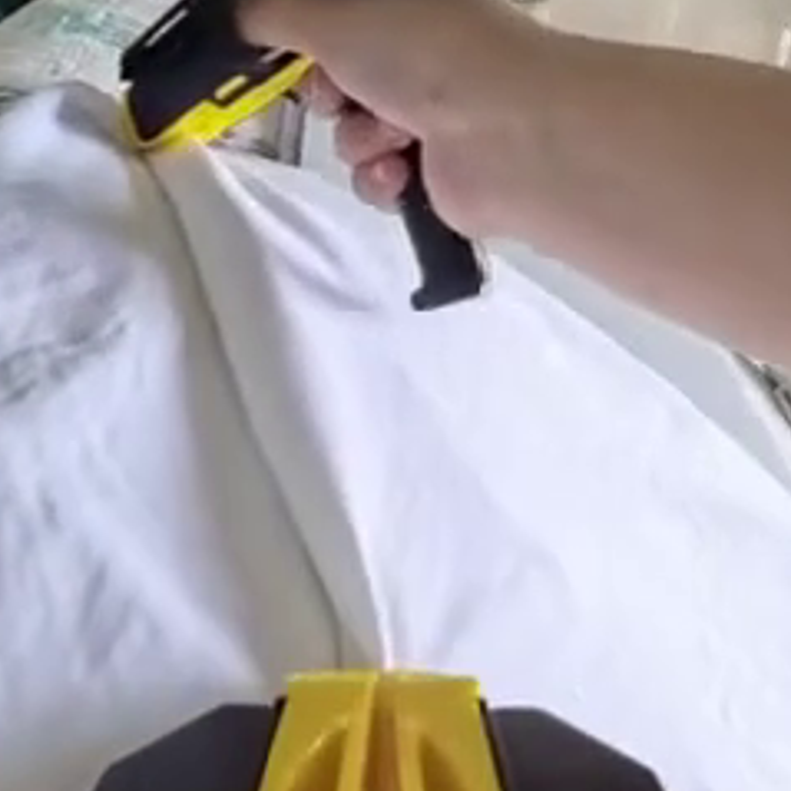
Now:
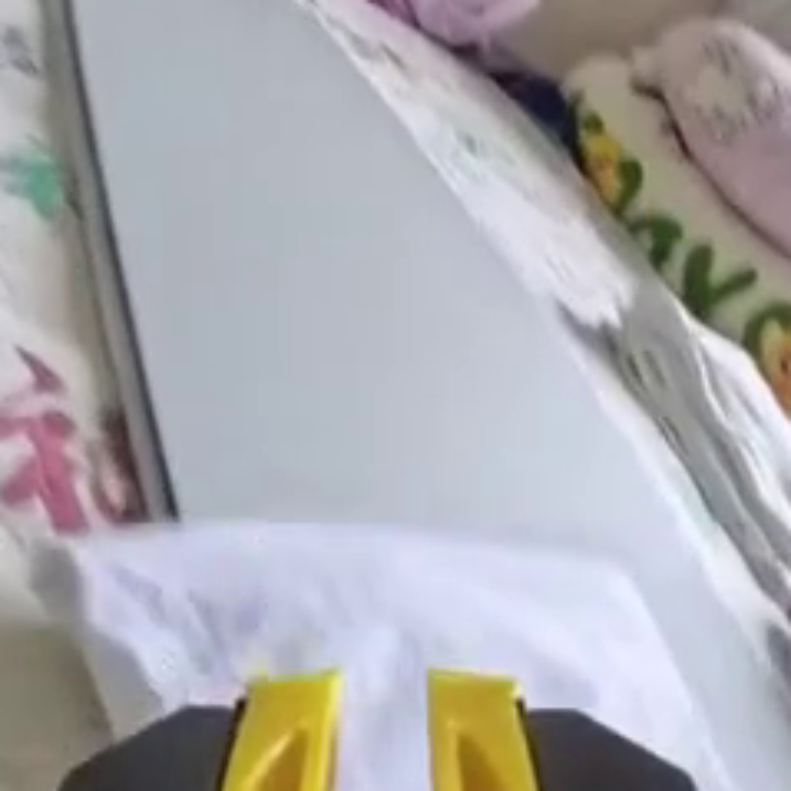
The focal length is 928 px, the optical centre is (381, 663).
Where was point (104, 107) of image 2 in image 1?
hidden
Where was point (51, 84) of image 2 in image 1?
hidden
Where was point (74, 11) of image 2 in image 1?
out of view
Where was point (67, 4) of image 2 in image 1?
out of view
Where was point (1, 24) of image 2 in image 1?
out of view
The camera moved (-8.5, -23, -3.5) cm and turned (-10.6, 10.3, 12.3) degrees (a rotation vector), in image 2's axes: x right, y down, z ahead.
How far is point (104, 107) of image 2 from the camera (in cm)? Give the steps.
Same point in image 1: hidden, so can't triangulate
Depth: about 61.7 cm
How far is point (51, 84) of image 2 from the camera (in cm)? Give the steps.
Same point in image 1: hidden, so can't triangulate
Depth: about 63.4 cm
